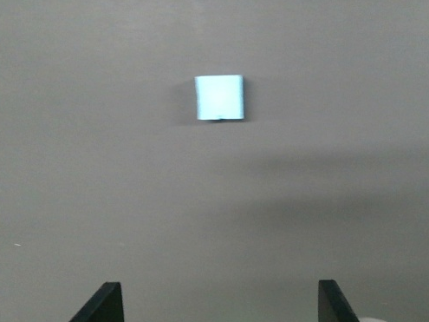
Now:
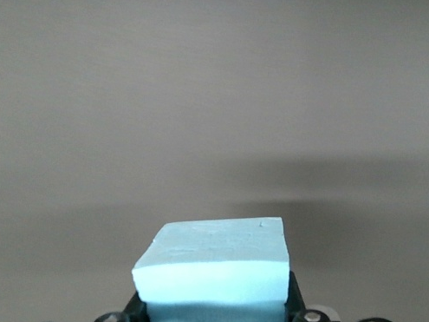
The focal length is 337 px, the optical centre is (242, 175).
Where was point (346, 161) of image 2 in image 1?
[374, 51]
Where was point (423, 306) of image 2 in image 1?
[424, 151]
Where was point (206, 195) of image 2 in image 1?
[283, 79]
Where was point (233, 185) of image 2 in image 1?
[301, 71]
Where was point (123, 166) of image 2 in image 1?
[229, 61]
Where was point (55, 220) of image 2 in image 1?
[183, 101]
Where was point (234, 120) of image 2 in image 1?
[302, 26]
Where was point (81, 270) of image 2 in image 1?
[199, 136]
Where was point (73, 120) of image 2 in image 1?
[196, 31]
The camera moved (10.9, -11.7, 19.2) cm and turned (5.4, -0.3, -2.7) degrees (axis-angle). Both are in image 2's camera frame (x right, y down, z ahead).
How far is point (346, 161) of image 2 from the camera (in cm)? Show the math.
Same point in image 1: (374, 51)
Lens distortion: small
With the camera's turn undone = (374, 51) rotated by (-5.4, 0.3, 2.7) degrees = (377, 92)
Parallax in y = 92 − 161 = -69 px
Pixels from centre = 92 − 175 = -83 px
Depth = (focal length × move down − pixels from centre × move ahead) / parallax = (337 × (-11.7) − (-83) × 19.2) / (-69) = (-3942.9 − (-1593.6)) / (-69) = -2349.3 / (-69) = 34.0 cm
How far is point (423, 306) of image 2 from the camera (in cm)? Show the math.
Same point in image 1: (424, 151)
Lens distortion: small
With the camera's turn undone = (424, 151) rotated by (-5.4, 0.3, 2.7) degrees = (426, 191)
Parallax in y = 191 − 306 = -115 px
Pixels from centre = 191 − 175 = 16 px
Depth = (focal length × move down − pixels from centre × move ahead) / parallax = (337 × (-11.7) − 16 × 19.2) / (-115) = (-3942.9 − 307.2) / (-115) = -4250.1 / (-115) = 37.0 cm
